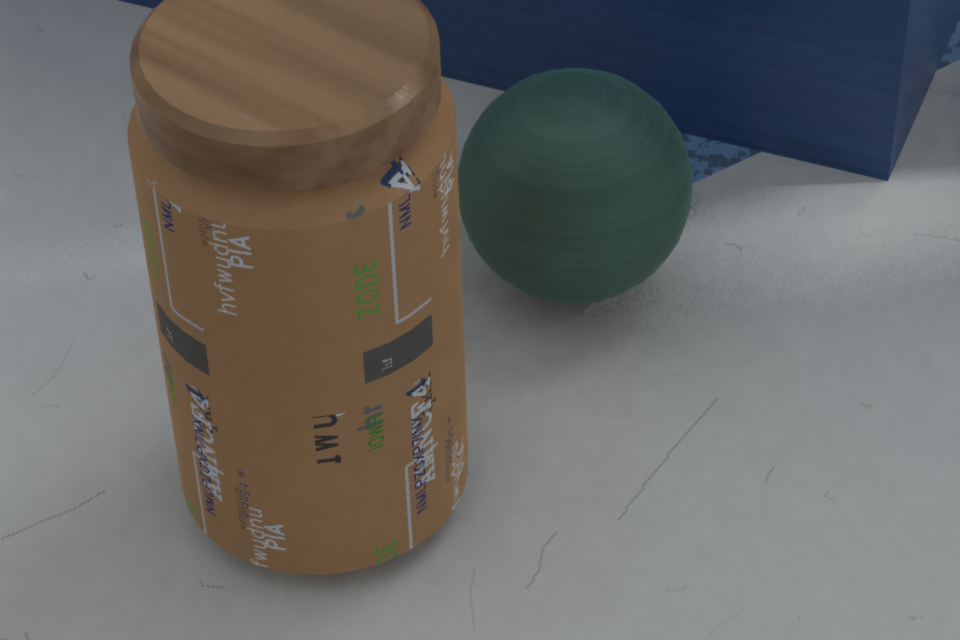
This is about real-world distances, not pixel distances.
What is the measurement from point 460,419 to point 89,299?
12.1 centimetres

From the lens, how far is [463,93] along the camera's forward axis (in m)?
0.654

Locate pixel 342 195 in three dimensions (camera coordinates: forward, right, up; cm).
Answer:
(45.6, -2.6, 2.4)

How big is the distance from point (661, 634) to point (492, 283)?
0.118 meters

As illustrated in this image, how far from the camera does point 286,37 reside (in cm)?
46.4

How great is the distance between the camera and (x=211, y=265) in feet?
1.526

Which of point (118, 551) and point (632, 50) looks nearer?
point (118, 551)

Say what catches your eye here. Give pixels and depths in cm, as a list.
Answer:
- ball [574,185]: 55.2 cm

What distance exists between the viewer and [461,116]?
646 mm

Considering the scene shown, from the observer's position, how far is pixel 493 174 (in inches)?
22.05

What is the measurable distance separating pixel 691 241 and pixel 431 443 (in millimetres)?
124

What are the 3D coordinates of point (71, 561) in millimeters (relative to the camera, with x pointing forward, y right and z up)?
(535, -91, -54)

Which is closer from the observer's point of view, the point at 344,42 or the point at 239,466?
the point at 344,42

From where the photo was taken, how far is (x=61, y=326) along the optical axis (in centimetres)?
59.0

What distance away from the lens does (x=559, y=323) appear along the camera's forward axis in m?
0.587

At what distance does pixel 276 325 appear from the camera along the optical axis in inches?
18.56

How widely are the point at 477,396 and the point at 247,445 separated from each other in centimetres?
8.6
